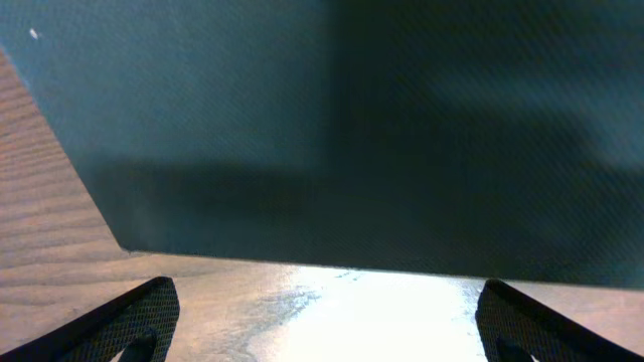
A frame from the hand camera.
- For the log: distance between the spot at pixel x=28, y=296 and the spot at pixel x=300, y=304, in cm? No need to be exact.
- 13 cm.
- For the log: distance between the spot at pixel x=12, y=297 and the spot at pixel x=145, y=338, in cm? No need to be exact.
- 12 cm.
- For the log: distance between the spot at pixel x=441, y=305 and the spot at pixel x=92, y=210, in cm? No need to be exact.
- 15 cm.
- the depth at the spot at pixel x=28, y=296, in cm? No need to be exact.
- 15 cm.
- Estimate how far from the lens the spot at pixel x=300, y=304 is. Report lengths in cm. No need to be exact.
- 13 cm.
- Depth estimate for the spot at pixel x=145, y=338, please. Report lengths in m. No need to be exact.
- 0.08 m.
